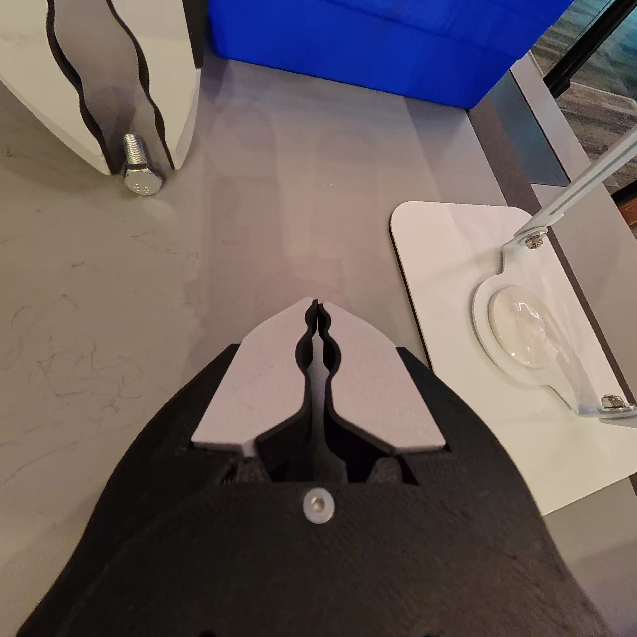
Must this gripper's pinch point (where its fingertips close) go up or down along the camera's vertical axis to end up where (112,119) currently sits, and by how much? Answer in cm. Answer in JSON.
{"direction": "up", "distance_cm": 11.9}

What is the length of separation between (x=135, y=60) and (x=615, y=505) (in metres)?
0.453

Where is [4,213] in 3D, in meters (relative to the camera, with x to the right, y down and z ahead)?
(-0.159, -0.053, 0.135)

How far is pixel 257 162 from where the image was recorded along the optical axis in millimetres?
191

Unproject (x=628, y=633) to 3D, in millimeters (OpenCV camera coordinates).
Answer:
(180, 183, 155)

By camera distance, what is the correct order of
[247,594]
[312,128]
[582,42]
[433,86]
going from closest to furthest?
[247,594]
[312,128]
[433,86]
[582,42]

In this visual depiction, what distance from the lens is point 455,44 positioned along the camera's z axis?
0.226m

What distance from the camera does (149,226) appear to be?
6.07 inches

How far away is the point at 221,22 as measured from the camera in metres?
0.192

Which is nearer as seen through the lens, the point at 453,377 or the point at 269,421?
the point at 269,421

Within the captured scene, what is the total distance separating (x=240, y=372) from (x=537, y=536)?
7.8 cm

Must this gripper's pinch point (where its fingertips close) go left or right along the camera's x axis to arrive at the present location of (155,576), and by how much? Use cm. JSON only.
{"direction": "left", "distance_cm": 2.6}

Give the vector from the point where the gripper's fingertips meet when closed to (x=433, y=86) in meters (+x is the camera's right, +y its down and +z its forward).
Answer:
(0.112, -0.218, 0.115)

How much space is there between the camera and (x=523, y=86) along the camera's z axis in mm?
353

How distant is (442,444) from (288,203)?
17.3 centimetres

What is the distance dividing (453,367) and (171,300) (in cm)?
17.7

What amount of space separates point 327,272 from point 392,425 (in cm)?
12.4

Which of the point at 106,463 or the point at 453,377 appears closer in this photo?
the point at 106,463

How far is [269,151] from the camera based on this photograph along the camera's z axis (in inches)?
7.77

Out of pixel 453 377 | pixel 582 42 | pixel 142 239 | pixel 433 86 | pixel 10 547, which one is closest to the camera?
pixel 10 547

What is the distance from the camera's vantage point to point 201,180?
17.4cm

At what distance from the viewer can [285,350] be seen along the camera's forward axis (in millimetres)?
93

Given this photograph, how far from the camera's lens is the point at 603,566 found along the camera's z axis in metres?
0.164

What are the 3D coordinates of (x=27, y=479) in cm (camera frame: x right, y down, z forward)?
(-11.7, 6.5, 10.7)

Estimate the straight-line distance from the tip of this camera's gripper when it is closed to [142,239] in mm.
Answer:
107

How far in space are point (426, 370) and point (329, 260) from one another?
4.47 inches

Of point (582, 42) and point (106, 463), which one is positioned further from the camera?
point (582, 42)
